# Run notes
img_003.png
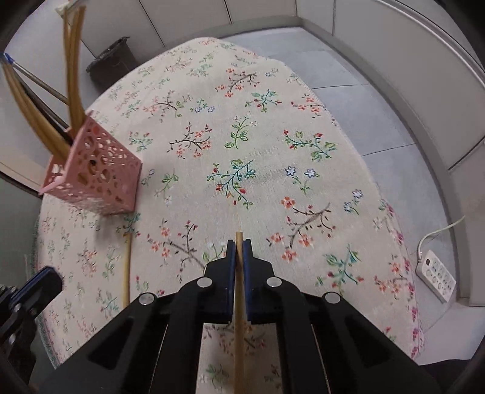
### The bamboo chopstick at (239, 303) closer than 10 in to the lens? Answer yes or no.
yes

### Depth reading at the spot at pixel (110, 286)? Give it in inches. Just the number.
6.6

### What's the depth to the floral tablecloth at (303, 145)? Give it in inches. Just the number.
6.7

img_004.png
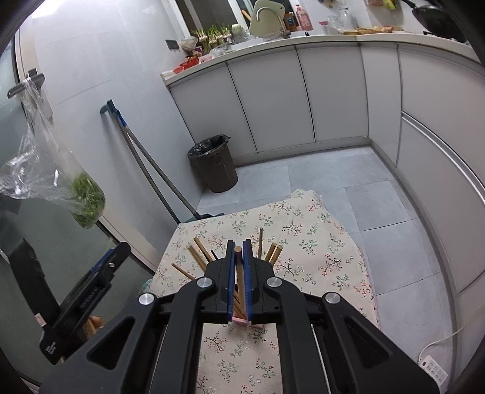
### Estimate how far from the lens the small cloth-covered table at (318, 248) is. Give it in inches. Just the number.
16.7

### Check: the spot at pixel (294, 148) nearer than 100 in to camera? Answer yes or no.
yes

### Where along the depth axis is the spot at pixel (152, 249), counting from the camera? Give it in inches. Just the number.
24.0

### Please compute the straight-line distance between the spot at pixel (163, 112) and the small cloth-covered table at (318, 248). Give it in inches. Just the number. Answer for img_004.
41.1

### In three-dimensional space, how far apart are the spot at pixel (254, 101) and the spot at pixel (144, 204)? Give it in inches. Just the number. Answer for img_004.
33.1

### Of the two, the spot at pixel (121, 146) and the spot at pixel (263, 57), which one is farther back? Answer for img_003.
spot at pixel (263, 57)

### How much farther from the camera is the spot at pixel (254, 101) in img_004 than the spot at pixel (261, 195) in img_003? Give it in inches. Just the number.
33.4

